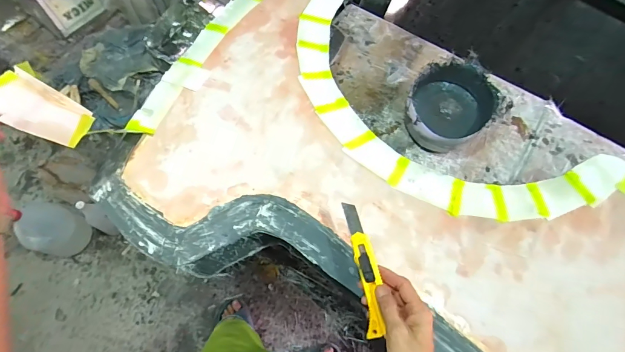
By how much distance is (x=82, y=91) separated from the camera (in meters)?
0.789

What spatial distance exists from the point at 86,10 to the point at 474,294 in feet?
3.490

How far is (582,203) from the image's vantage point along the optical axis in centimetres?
53.0

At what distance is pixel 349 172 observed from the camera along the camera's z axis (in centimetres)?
56.8

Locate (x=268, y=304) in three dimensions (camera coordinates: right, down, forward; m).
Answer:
(-0.163, 0.483, 1.323)

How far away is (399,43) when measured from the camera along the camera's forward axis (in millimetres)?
887

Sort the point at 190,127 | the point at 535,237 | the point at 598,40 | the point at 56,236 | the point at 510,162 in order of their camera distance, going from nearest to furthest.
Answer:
1. the point at 535,237
2. the point at 190,127
3. the point at 510,162
4. the point at 598,40
5. the point at 56,236

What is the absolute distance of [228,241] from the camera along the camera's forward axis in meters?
0.536

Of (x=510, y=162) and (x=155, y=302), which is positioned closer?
(x=510, y=162)

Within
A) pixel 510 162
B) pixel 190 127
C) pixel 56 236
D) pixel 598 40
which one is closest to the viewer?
pixel 190 127

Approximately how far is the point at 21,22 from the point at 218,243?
2.786ft

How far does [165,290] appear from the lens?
134.1cm

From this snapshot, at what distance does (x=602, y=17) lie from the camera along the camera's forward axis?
1075mm

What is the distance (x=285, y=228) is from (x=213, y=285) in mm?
944

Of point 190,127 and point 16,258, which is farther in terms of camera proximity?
point 16,258

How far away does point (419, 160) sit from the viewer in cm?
77.2

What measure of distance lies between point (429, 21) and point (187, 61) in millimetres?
1060

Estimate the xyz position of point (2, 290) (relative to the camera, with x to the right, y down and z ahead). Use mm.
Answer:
(-303, 111, 345)

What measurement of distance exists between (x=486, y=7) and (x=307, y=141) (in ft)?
3.404

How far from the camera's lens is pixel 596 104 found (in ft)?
3.751

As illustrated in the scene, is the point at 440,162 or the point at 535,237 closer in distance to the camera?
the point at 535,237

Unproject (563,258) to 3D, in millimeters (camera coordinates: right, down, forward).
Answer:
(366, 120, 513)

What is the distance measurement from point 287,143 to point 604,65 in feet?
3.731
